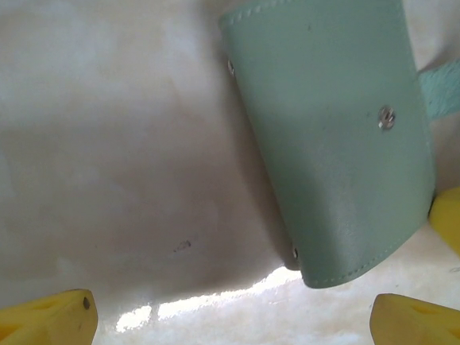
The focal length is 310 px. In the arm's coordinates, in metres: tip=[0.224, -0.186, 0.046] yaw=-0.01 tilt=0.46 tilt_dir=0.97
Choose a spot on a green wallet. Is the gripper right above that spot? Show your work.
Green wallet: pixel (340, 105)
Where the gripper would land: (211, 271)
Error right in the picture: about 0.042 m
Error up in the picture: about 0.063 m
Picture right, in the arm's axes = (cos(yaw), sin(yaw)) = (cos(-0.01), sin(-0.01)) = (1.000, -0.010)
Picture up, in the arm's axes = (-sin(yaw), cos(yaw)) = (0.010, 1.000)
Move = error right * picture right + error up * picture up = 0.042 * (1.000, -0.010) + 0.063 * (0.010, 1.000) = (0.043, 0.063) m
Goal = tip + move = (0.224, -0.186) + (0.043, 0.063) = (0.267, -0.123) m
Length of the move = sqrt(0.043^2 + 0.063^2) = 0.076 m
Lined up (within 0.02 m)? 0.076 >= 0.02, so no
